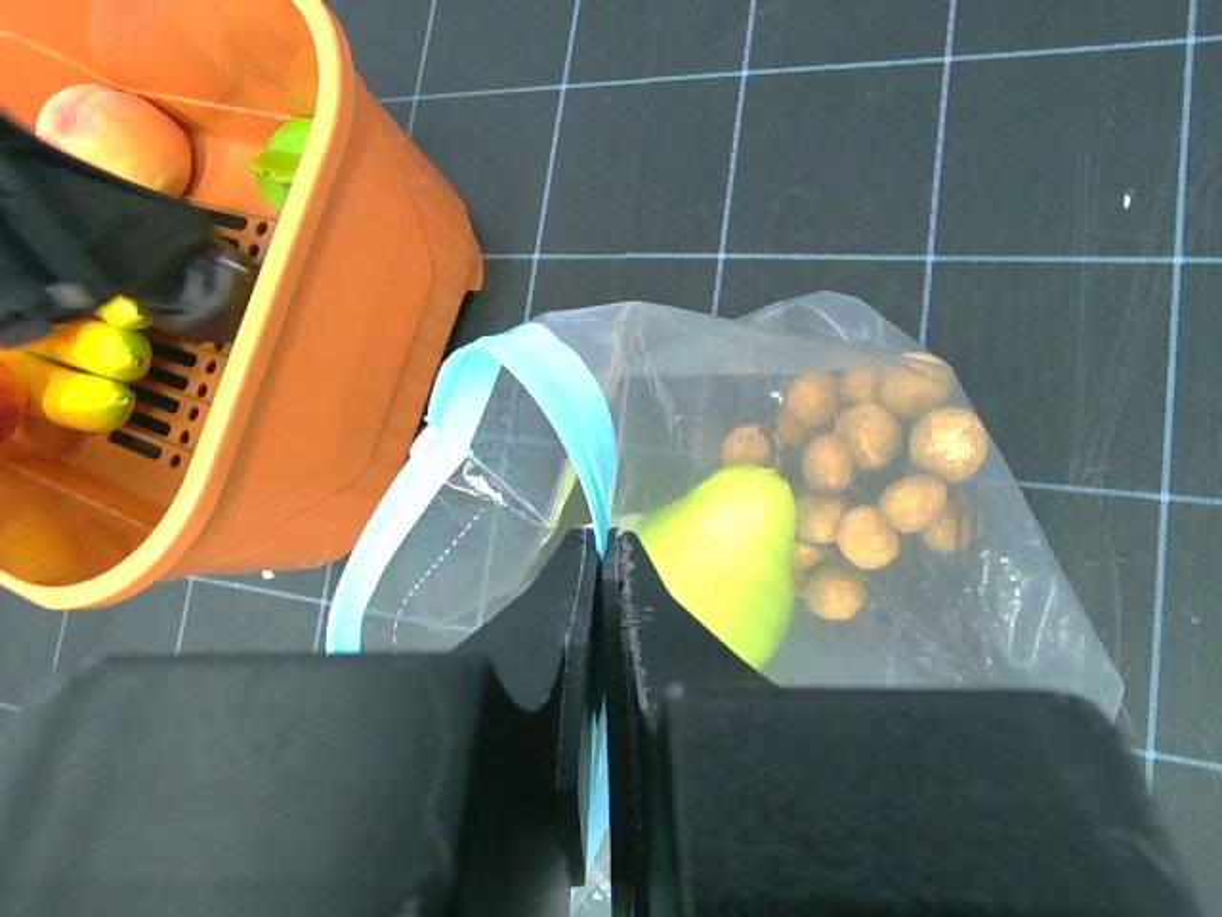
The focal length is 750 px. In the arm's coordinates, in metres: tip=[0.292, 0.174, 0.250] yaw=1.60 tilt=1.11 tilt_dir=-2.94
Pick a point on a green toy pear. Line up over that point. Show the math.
Green toy pear: at (718, 545)
Going straight down, the gripper lands at: (712, 574)
Offset right in the image ≈ 0.001 m
Offset up in the image ≈ 0.010 m
Image right, in the arm's axes = (cos(yaw), sin(yaw)) = (cos(1.60), sin(1.60)) = (-0.029, 1.000)
Image up, in the arm's axes = (-sin(yaw), cos(yaw)) = (-1.000, -0.029)
Move = offset right · image right + offset up · image up = 0.001 · (-0.029, 1.000) + 0.010 · (-1.000, -0.029) = (-0.010, 0.001) m
Target = tip + move = (0.292, 0.174) + (-0.010, 0.001) = (0.282, 0.175) m
Length of the move = √((-0.010)² + 0.001²) = 0.010 m
Lined up before the move (within 0.02 m)? 0.010 < 0.02, so yes
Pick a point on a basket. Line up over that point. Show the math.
Basket: at (256, 457)
Going straight down, the gripper lands at: (712, 574)
Offset right in the image ≈ -0.179 m
Offset up in the image ≈ 0.047 m
Image right, in the arm's axes = (cos(yaw), sin(yaw)) = (cos(1.60), sin(1.60)) = (-0.029, 1.000)
Image up, in the arm's axes = (-sin(yaw), cos(yaw)) = (-1.000, -0.029)
Move = offset right · image right + offset up · image up = -0.179 · (-0.029, 1.000) + 0.047 · (-1.000, -0.029) = (-0.042, -0.180) m
Target = tip + move = (0.292, 0.174) + (-0.042, -0.180) = (0.250, -0.006) m
Length of the move = √((-0.042)² + (-0.180)²) = 0.185 m
Lined up before the move (within 0.02 m)? 0.185 ≥ 0.02, so no
